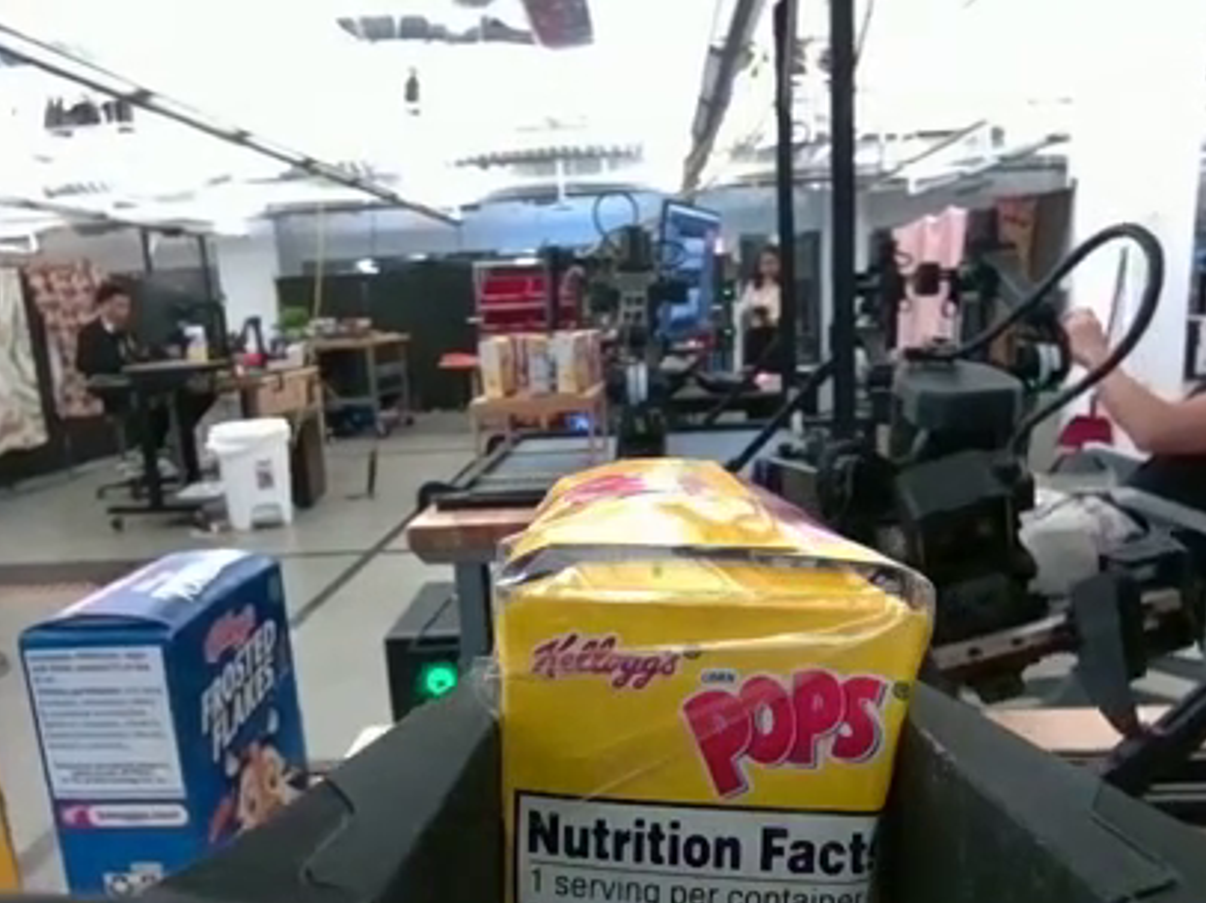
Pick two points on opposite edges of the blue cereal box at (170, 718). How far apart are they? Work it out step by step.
Real size: about 7.5 cm
Edges: (42, 745), (295, 693)
Size in pixels = sqrt((295 - 42)^2 + (745 - 693)^2) = 258 px
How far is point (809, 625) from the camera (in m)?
0.088
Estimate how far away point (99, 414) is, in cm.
632.8
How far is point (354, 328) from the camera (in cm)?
608.3
